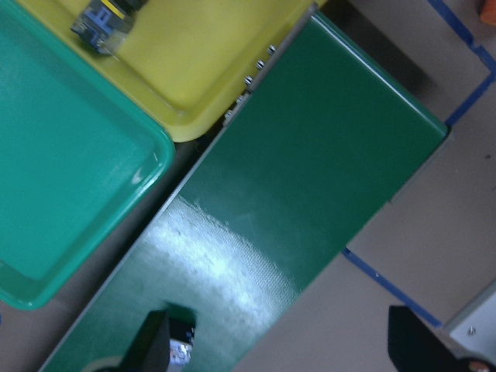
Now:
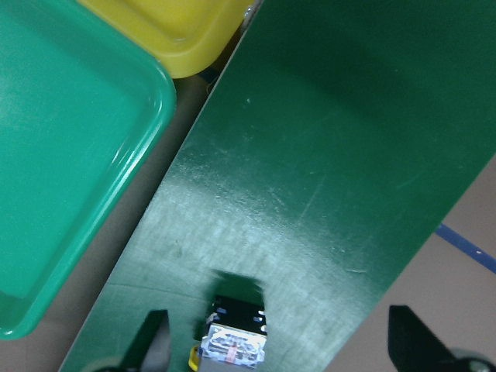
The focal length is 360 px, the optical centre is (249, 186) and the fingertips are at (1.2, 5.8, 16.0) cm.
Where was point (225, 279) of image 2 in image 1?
[171, 307]
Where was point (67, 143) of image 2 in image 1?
[90, 173]
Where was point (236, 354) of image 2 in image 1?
[172, 356]
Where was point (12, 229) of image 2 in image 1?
[38, 228]
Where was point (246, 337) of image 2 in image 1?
[179, 345]
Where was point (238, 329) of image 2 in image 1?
[175, 339]
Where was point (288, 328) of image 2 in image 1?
[210, 341]
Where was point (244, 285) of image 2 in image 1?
[185, 309]
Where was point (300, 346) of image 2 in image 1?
[216, 353]
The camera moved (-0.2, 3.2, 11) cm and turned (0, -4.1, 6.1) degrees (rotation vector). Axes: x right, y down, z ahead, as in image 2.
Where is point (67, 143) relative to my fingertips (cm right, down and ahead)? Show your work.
In image 1: (90, 173)
Lens distortion: small
With the camera's turn undone = (90, 173) rotated by (0, 4.1, -6.1) degrees = (119, 189)
Parallax in x = 119 − 67 = 52 px
Pixels from centre = 119 − 249 = -130 px
Depth = (focal length × move right − pixels from centre × move ahead) ÷ parallax = (360 × (-0.2) − (-130) × 11) ÷ 52 = (-72 − (-1430)) ÷ 52 = 1358 ÷ 52 = 26.1 cm
Right of the camera = (x − centre x) × depth ÷ focal length = (67 − 249) × 26.1 ÷ 360 = -13.2 cm
Down from the camera = (y − centre y) × depth ÷ focal length = (143 − 186) × 26.1 ÷ 360 = -3.1 cm
Offset = (right, down, depth) − fingertips = (-13.2, -3.1, 26.1) − (1.2, 5.8, 16.0) = (-14.4, -8.9, 10.1) cm
Between the fingers? no
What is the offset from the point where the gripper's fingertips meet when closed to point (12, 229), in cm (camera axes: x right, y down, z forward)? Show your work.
In image 1: (38, 228)
Lens distortion: small
With the camera's turn undone = (38, 228) rotated by (0, 4.1, -6.1) degrees = (77, 246)
Parallax in x = 77 − 12 = 65 px
Pixels from centre = 77 − 249 = -172 px
Depth = (focal length × move right − pixels from centre × move ahead) ÷ parallax = (360 × (-0.2) − (-172) × 11) ÷ 65 = (-72 − (-1892)) ÷ 65 = 1820 ÷ 65 = 28.0 cm
Right of the camera = (x − centre x) × depth ÷ focal length = (12 − 249) × 28.0 ÷ 360 = -18.4 cm
Down from the camera = (y − centre y) × depth ÷ focal length = (229 − 186) × 28.0 ÷ 360 = 3.3 cm
Offset = (right, down, depth) − fingertips = (-18.4, 3.3, 28.0) − (1.2, 5.8, 16.0) = (-19.6, -2.5, 12.0) cm
Between the fingers? no
